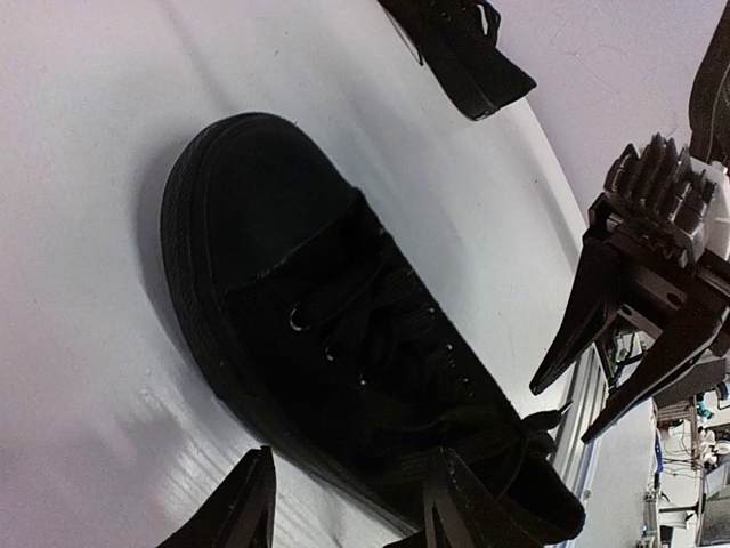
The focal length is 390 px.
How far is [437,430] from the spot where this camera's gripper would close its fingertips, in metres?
0.05

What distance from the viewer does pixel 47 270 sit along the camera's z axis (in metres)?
0.10

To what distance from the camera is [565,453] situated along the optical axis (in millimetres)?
294

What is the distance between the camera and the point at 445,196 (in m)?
0.27

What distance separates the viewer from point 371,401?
0.420 feet

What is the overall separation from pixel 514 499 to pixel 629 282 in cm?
11.9

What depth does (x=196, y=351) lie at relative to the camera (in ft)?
0.39

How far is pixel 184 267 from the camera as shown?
11.0cm

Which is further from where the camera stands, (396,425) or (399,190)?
(399,190)

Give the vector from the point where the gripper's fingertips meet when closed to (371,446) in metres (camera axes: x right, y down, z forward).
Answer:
(0.005, 0.011, 0.032)

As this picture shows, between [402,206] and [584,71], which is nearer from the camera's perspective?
[402,206]

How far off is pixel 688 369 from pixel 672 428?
3.37 m

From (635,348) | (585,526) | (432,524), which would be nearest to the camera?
(432,524)

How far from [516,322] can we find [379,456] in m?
0.21

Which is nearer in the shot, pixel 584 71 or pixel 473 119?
pixel 473 119

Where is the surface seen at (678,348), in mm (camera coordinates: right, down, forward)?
(136, 35, 122)

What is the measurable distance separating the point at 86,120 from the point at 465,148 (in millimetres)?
288

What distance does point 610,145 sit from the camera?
52.1 cm

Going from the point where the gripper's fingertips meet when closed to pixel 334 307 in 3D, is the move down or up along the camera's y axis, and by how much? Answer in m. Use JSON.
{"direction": "up", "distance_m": 0.039}

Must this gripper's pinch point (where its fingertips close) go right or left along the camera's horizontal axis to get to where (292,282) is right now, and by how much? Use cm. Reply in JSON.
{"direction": "left", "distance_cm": 2.0}

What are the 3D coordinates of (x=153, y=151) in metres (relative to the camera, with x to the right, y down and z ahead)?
(-0.081, -0.046, 0.136)

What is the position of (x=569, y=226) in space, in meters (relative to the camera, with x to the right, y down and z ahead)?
(0.303, -0.057, 0.491)

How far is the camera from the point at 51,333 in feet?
0.32

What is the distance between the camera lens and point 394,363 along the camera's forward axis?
0.422ft

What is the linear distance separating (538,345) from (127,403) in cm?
32.2

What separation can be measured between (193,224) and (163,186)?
4.0cm

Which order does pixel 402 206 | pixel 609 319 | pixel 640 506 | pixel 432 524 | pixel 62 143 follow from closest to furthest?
pixel 432 524 < pixel 62 143 < pixel 609 319 < pixel 402 206 < pixel 640 506
